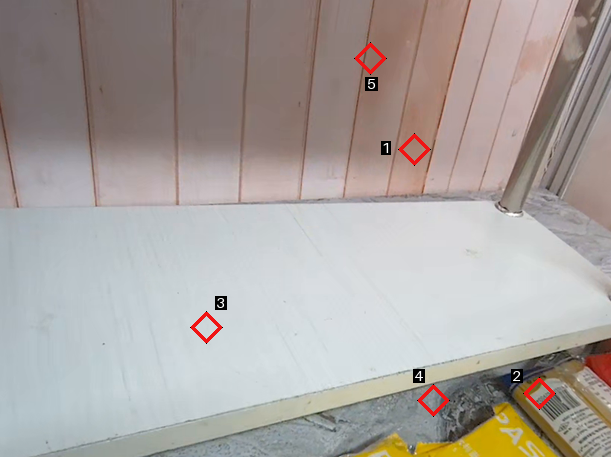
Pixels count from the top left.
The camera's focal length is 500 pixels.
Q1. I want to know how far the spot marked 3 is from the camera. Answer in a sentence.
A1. The spot marked 3 sits about 291 mm away.

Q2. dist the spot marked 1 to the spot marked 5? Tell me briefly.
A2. Somewhere around 139 mm.

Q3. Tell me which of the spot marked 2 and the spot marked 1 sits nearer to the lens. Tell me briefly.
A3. Should be the spot marked 2.

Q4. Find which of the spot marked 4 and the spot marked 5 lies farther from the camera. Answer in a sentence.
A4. The spot marked 5 is the more distant one.

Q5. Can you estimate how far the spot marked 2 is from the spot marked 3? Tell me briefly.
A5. About 250 mm.

